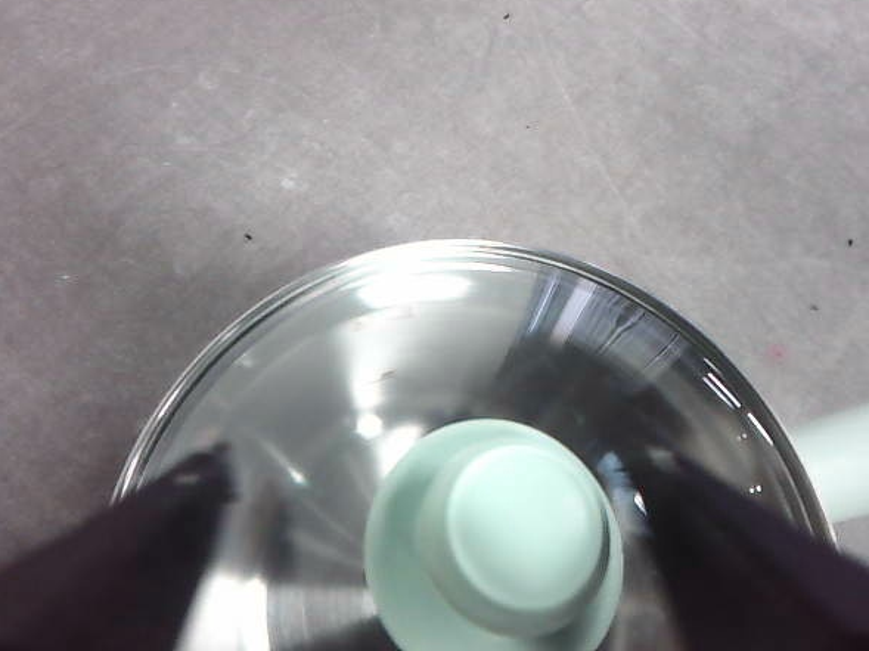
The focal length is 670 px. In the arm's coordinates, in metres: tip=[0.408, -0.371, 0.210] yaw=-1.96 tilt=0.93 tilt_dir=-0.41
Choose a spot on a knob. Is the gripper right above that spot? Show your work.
Knob: pixel (493, 541)
Going straight down, the gripper lands at: (436, 458)
Error right in the picture ≈ 0.009 m
Error up in the picture ≈ -0.016 m
Picture right, in the arm's axes = (cos(yaw), sin(yaw)) = (cos(-1.96), sin(-1.96)) = (-0.379, -0.925)
Picture up, in the arm's axes = (-sin(yaw), cos(yaw)) = (0.925, -0.379)
Move = error right * picture right + error up * picture up = 0.009 * (-0.379, -0.925) + (-0.016) * (0.925, -0.379) = (-0.018, -0.002) m
Target = tip + move = (0.408, -0.371) + (-0.018, -0.002) = (0.390, -0.373) m
Length of the move = sqrt((-0.018)^2 + (-0.002)^2) = 0.018 m
Lined up (within 0.02 m)? 0.018 < 0.02, so yes
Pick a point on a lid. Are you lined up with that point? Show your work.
Lid: pixel (391, 341)
Going straight down, the gripper lands at: (436, 458)
Error right in the picture ≈ -0.010 m
Error up in the picture ≈ 0.038 m
Picture right, in the arm's axes = (cos(yaw), sin(yaw)) = (cos(-1.96), sin(-1.96)) = (-0.379, -0.925)
Picture up, in the arm's axes = (-sin(yaw), cos(yaw)) = (0.925, -0.379)
Move = error right * picture right + error up * picture up = -0.010 * (-0.379, -0.925) + 0.038 * (0.925, -0.379) = (0.039, -0.005) m
Target = tip + move = (0.408, -0.371) + (0.039, -0.005) = (0.447, -0.376) m
Length of the move = sqrt(0.039^2 + (-0.005)^2) = 0.039 m
Lined up (within 0.02 m)? 0.039 >= 0.02, so no
